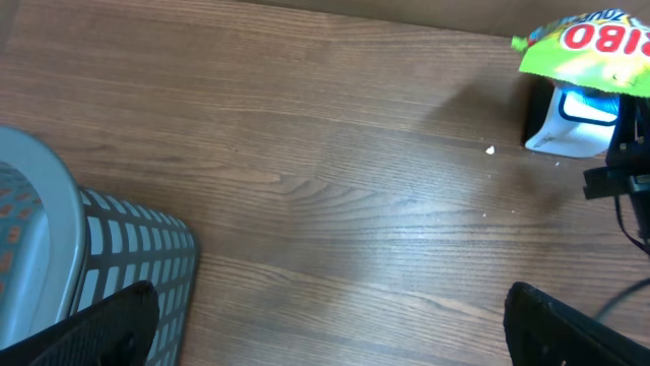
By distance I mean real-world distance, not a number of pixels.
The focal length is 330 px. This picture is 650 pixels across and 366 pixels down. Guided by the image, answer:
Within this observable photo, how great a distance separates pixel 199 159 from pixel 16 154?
0.286 m

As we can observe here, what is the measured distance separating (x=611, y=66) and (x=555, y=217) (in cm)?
25.3

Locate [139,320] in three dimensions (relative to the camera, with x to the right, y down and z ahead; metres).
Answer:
(-0.049, 0.036, 0.085)

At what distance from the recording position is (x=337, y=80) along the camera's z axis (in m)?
0.478

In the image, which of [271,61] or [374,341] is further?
[271,61]

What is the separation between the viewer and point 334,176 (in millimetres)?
457

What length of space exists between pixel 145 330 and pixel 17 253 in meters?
0.380

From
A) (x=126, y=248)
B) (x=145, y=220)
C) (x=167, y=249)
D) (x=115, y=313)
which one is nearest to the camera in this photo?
(x=115, y=313)

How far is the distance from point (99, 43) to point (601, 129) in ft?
2.319

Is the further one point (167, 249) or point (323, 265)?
point (323, 265)

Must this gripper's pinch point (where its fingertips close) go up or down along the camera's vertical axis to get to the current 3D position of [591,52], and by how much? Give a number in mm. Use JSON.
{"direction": "up", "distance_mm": 131}

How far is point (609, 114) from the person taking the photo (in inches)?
14.99

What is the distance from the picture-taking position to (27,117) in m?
0.494

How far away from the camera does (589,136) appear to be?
15.34 inches

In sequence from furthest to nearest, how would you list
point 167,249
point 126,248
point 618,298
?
point 618,298 → point 167,249 → point 126,248

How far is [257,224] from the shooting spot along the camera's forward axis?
1.482 ft

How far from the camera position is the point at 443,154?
1.490ft

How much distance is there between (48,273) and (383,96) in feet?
1.356

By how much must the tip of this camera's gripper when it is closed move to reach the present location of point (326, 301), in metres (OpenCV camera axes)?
(0.001, 0.120, 0.336)

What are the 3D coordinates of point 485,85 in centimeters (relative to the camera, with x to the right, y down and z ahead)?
(22.6, -13.9, 46.6)

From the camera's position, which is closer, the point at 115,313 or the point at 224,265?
the point at 115,313

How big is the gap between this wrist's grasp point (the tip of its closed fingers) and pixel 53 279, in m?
0.167

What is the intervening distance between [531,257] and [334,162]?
288 millimetres

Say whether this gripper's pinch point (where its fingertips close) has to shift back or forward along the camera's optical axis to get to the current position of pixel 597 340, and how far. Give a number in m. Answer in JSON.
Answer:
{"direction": "back", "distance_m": 0.033}

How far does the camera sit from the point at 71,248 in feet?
0.579

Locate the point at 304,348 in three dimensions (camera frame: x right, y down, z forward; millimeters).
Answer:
(-29, 212, 424)

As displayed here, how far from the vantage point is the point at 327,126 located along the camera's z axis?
1.537ft
